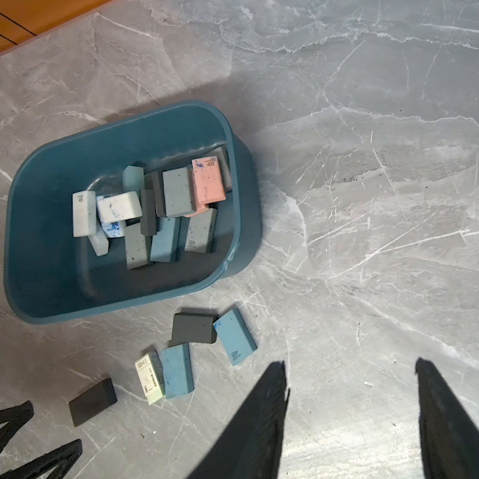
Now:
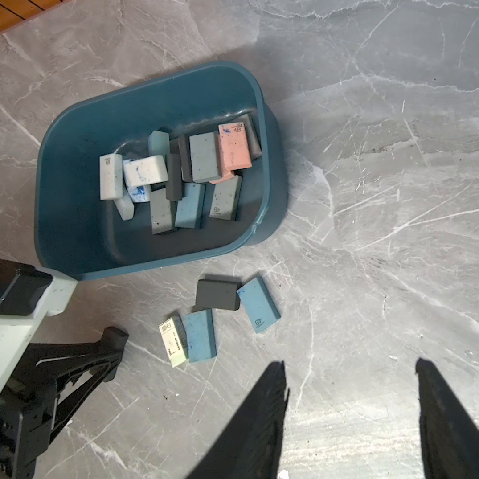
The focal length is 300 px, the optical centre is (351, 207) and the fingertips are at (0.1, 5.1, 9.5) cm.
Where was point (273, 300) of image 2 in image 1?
[250, 331]
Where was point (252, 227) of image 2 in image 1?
[225, 261]
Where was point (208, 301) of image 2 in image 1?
[184, 335]
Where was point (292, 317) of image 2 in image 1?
[269, 348]
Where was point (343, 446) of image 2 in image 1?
[321, 476]
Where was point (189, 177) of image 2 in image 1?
[162, 212]
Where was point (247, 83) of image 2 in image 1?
[217, 121]
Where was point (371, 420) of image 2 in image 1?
[349, 448]
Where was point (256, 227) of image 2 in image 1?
[228, 261]
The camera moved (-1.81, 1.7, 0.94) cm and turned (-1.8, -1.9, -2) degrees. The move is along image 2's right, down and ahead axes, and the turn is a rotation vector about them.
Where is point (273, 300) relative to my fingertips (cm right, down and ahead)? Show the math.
Match in image 1: (250, 331)
Lens distortion: small, but non-square pixels can throw off triangulation
Estimated depth ≈ 29.8 cm
Right of the camera ≈ -7.7 cm
Down from the camera ≈ 8.6 cm
Offset = (right, down, depth) - fingertips = (-7.7, 8.6, 29.8) - (0.1, 5.1, 9.5) = (-7.8, 3.5, 20.3) cm
Would the fingertips close on that exact spot? no
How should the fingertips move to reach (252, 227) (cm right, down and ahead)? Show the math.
Match in image 1: (225, 261)
Lens distortion: small, but non-square pixels can throw off triangulation
Estimated depth ≈ 23.9 cm
Right of the camera = (x - centre x) * depth / focal length = (252 - 351) * 23.9 / 300 = -7.9 cm
Down from the camera = (y - centre y) * depth / focal length = (227 - 207) * 23.9 / 300 = 1.6 cm
Offset = (right, down, depth) - fingertips = (-7.9, 1.6, 23.9) - (0.1, 5.1, 9.5) = (-8.0, -3.5, 14.4) cm
Would the fingertips close on that exact spot? no
